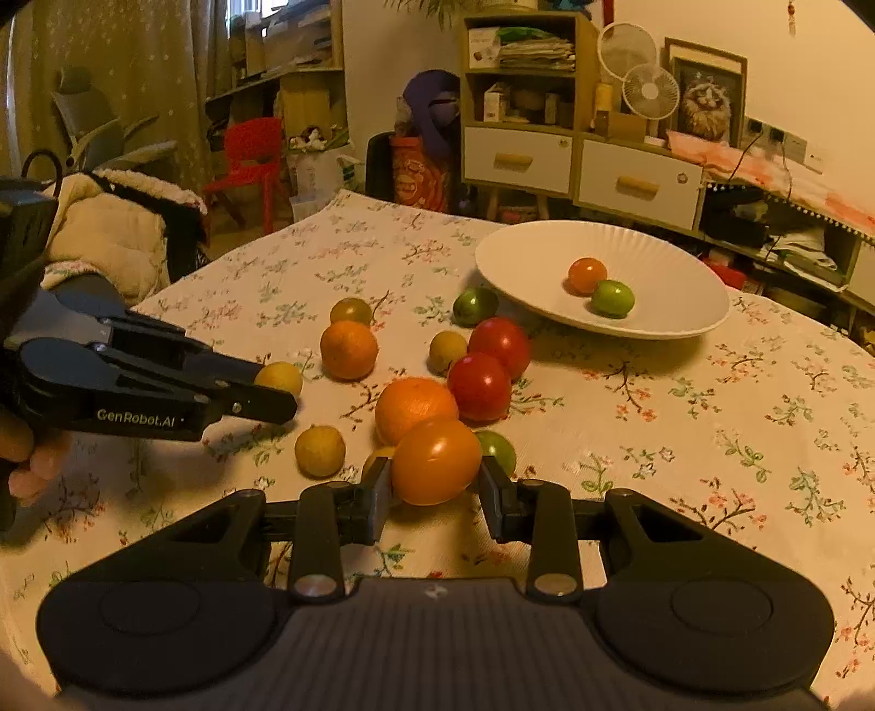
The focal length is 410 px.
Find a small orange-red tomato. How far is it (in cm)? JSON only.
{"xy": [436, 460], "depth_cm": 13.6}
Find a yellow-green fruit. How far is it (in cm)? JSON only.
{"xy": [320, 450], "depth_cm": 18.7}
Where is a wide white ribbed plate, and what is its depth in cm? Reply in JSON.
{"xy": [682, 299], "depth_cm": 28.7}
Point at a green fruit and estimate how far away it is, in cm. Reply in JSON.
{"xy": [612, 297], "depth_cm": 28.4}
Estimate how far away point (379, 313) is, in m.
0.319
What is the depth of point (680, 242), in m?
1.009
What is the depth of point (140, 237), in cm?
48.8
